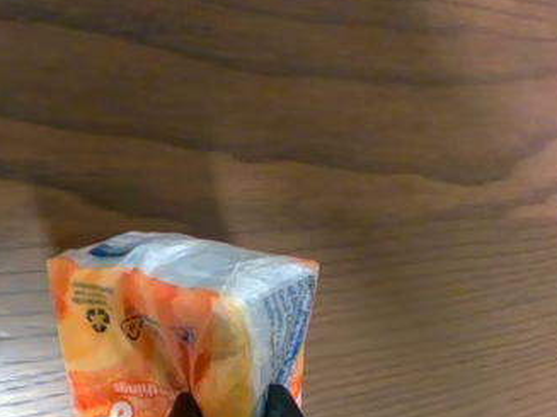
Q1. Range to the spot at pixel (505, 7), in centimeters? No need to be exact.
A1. approximately 22 cm

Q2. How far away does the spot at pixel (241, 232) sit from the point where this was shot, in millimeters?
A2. approximately 167 mm

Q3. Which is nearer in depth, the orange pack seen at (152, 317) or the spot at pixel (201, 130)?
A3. the orange pack seen at (152, 317)

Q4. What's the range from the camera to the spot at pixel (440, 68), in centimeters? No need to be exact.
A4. approximately 21 cm

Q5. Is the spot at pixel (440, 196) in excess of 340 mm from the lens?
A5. no

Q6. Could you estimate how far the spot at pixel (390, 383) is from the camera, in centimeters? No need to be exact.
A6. approximately 21 cm

